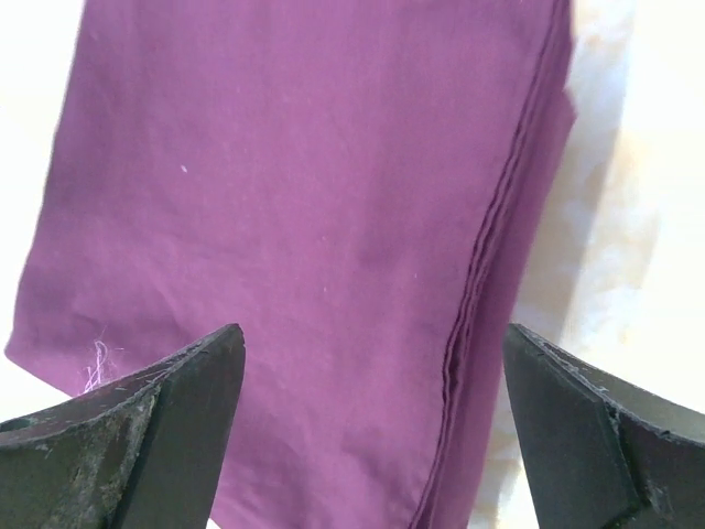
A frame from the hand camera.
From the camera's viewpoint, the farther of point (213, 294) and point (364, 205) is point (213, 294).
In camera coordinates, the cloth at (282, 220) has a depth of 11 inches.
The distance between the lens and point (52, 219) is 15 inches.
